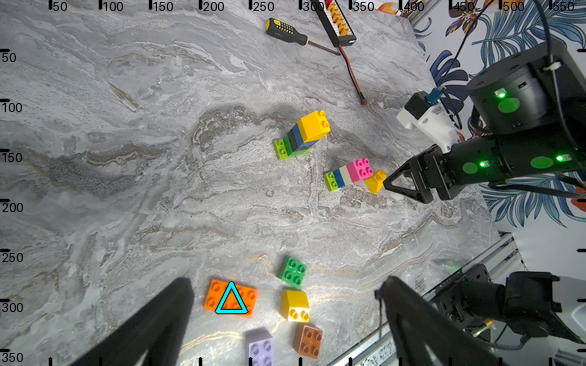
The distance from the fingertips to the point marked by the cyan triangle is 21 cm.
